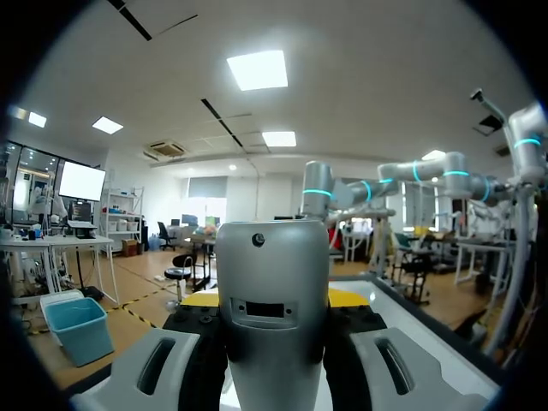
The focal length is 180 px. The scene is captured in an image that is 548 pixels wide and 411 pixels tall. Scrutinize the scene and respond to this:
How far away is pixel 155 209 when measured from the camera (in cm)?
457.2

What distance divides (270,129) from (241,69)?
5.114 ft

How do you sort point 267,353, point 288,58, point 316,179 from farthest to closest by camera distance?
point 288,58 > point 316,179 > point 267,353

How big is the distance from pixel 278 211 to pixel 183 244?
3.011m

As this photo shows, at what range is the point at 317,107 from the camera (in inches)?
88.23

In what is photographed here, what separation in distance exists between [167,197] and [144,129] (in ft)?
9.669

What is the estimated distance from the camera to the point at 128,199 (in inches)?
144.58

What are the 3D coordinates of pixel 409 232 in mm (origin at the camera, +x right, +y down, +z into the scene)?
(3501, 548, 3904)

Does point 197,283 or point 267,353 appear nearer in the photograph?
point 267,353

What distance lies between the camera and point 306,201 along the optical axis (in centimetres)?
59.7

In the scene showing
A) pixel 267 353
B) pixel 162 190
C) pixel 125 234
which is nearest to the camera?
pixel 267 353

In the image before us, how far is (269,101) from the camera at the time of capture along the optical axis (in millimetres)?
2169

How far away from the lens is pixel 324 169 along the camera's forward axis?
592mm

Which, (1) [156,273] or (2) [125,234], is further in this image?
(2) [125,234]

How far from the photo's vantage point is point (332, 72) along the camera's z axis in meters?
1.497

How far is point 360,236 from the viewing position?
13.675 feet

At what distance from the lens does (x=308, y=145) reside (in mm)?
3617

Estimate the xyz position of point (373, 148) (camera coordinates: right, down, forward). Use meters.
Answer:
(2.021, -1.345, 3.306)

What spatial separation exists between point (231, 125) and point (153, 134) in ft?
5.491

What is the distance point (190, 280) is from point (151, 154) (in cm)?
344.3

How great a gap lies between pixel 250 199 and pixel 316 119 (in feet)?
10.579

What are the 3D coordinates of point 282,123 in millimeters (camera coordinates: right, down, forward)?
(76, -1474, 2780)

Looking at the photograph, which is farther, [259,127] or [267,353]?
[259,127]
